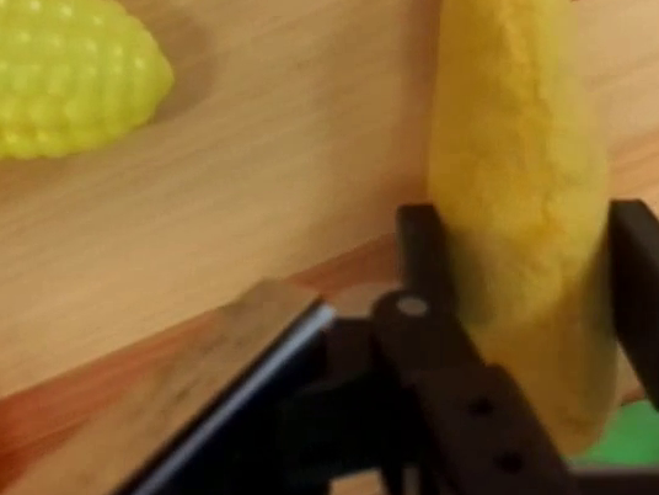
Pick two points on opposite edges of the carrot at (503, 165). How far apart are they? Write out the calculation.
Actual span ≈ 3.2 cm
Edges: (427, 173), (606, 155)
Span in the image = sqrt((606 - 427)^2 + (173 - 155)^2) = 180 px
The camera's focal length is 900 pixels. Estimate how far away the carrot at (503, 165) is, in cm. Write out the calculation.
Depth = focal length * actual span / span in the image = 900 * 3.2 / 180 = 16.0 cm
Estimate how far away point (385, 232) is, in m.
0.185
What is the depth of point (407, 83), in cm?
17.5
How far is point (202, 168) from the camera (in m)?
0.177
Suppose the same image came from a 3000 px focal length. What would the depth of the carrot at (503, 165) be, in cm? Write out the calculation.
Depth = focal length * actual span / span in the image = 3000 * 3.2 / 180 = 53.3 cm
